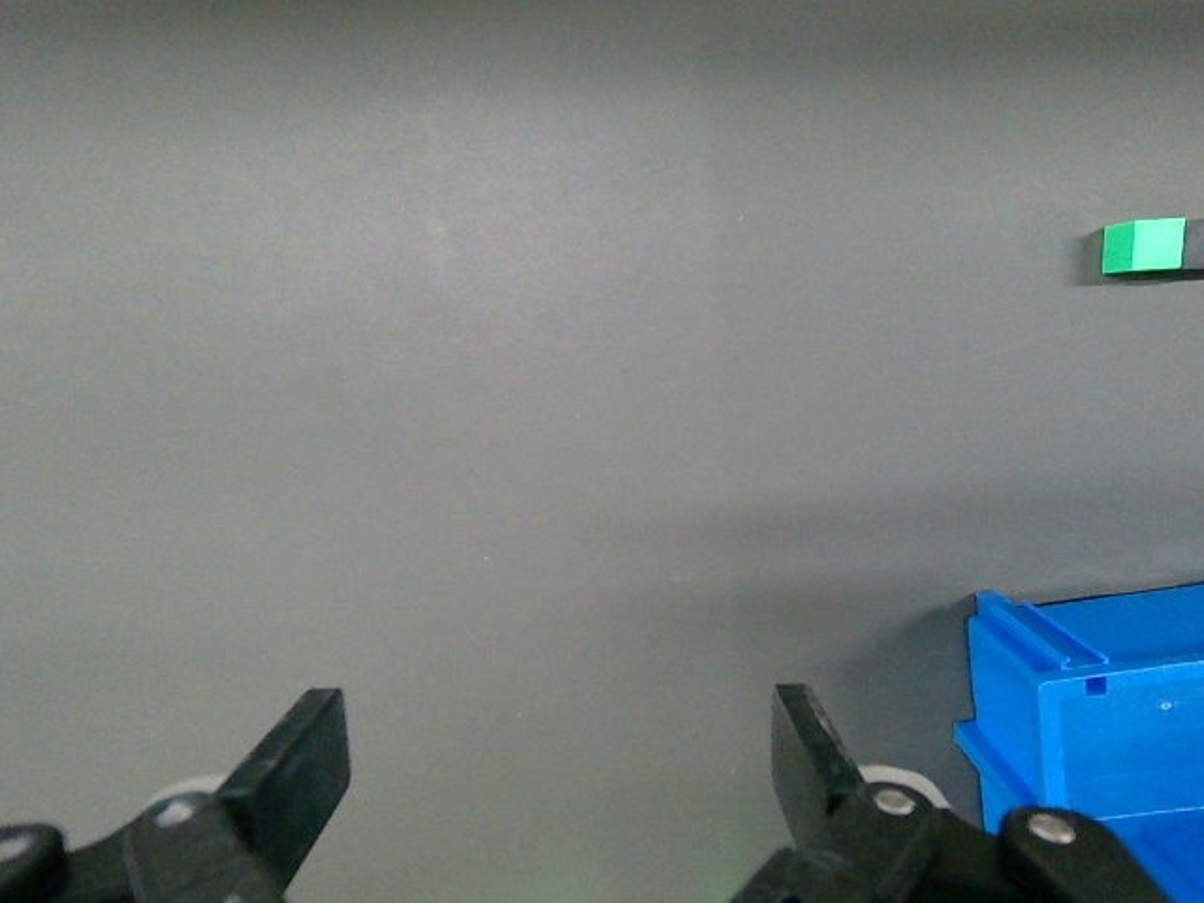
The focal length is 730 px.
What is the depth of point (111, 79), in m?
0.550
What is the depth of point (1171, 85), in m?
0.526
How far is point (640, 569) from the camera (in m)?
0.605
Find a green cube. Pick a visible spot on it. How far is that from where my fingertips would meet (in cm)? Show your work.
Where the fingertips would meet: at (562, 735), depth ≈ 16.4 cm
Green cube: at (1142, 245), depth ≈ 51.9 cm
Ahead = object depth − fingertip depth = 51.9 − 16.4 = 35.5 cm
Right of the fingertips ≈ 39.5 cm
Down from the fingertips ≈ -21.6 cm
Total distance = √(ahead² + right² + down²) = √(35.5² + 39.5² + (-21.6)²) = 57.3 cm
